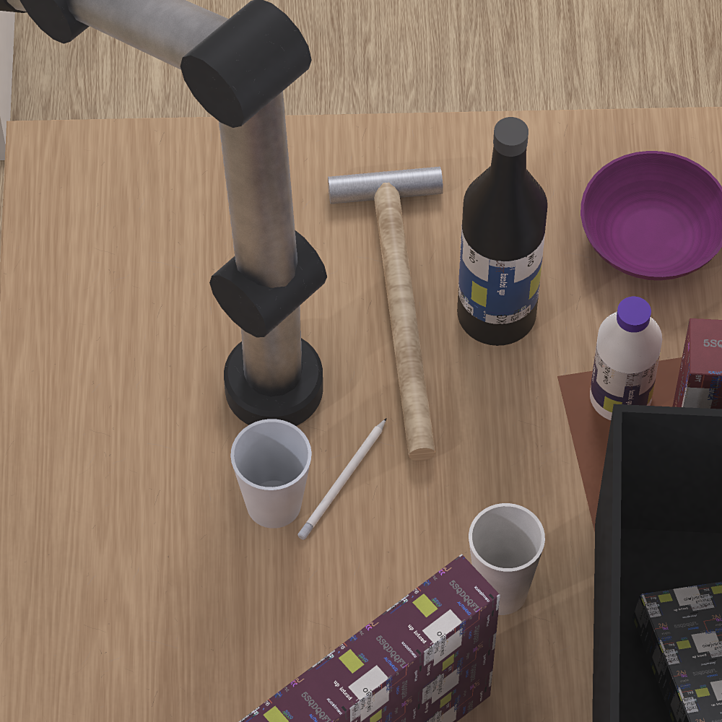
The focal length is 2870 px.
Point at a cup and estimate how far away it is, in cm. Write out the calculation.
Pixel: (271, 470)
Edge pixels: (238, 484), (310, 460)
Apparent span = √((310 - 238)² + (484 - 460)²) = 76 px
Physical span ≈ 6.9 cm
Distance = focal length · physical span / apparent span = 2870 · 6.9 / 76 = 260.6 cm
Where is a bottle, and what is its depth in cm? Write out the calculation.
Pixel: (502, 243)
Edge pixels: (462, 227), (544, 235)
Apparent span = √((544 - 462)² + (235 - 227)²) = 82 px
Physical span ≈ 7.5 cm
Distance = focal length · physical span / apparent span = 2870 · 7.5 / 82 = 262.5 cm
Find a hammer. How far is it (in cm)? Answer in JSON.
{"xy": [398, 284], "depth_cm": 272.3}
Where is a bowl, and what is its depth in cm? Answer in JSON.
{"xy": [653, 215], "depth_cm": 278.8}
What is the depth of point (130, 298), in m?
2.745
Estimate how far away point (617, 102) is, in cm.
382.6
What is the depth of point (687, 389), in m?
2.515
